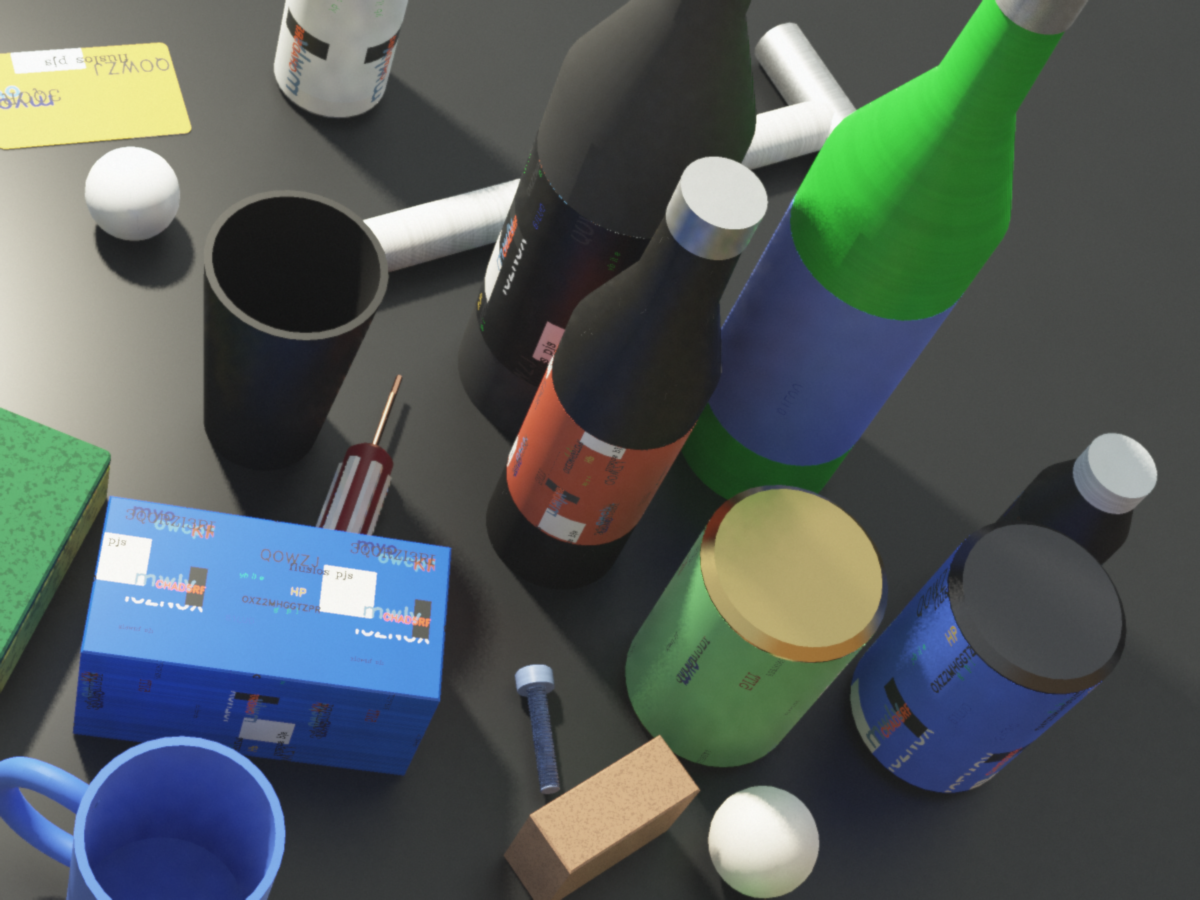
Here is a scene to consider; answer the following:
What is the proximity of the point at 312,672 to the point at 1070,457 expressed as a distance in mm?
412

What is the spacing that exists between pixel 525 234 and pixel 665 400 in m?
0.105

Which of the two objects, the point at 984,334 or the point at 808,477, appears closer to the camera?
the point at 808,477

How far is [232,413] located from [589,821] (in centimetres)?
21.4

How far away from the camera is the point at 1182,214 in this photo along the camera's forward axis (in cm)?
103.3

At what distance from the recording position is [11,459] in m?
0.740

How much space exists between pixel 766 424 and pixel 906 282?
0.113 meters

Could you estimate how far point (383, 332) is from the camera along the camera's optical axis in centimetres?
85.7

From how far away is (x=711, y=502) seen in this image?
2.809 feet

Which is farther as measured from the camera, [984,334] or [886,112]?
[984,334]

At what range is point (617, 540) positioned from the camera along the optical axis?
78.8cm

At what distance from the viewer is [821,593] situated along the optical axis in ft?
2.342

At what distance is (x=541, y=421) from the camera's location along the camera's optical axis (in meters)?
0.740

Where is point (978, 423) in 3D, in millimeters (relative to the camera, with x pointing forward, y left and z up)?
(920, -180, 13)

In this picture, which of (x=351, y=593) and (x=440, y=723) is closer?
(x=351, y=593)

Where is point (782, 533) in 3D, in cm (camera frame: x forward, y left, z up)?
(72.3, -6.8, -3.1)

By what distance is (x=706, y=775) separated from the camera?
0.786 m
